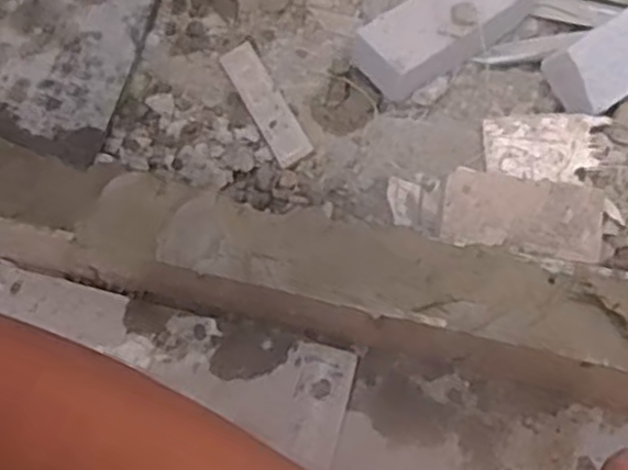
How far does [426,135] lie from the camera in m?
0.828

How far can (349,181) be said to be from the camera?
32.11 inches

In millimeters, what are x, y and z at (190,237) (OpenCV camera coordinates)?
(-100, 2, 638)

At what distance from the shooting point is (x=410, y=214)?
0.805 metres

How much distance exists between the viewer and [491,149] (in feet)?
2.614

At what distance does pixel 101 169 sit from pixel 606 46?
49.5 centimetres

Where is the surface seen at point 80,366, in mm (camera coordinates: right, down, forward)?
(-76, 43, 257)

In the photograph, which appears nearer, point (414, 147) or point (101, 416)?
point (101, 416)

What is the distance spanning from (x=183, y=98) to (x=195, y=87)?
1.9cm

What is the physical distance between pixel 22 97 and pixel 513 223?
1.712 feet

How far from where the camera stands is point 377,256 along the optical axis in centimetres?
64.0

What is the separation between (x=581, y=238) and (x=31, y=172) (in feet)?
1.639

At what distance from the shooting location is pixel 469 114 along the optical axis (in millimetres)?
837

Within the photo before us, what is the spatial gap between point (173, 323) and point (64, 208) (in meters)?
0.139

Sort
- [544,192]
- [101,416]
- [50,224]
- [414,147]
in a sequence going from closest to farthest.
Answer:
[101,416] → [50,224] → [544,192] → [414,147]

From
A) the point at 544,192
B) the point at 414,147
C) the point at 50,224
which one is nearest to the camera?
the point at 50,224

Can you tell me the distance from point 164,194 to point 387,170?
0.252 metres

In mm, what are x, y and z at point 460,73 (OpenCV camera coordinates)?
(157, -174, 851)

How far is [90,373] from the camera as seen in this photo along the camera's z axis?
0.851 ft

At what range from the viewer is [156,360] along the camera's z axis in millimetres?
688

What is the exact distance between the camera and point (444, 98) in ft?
2.752

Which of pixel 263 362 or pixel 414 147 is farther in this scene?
pixel 414 147
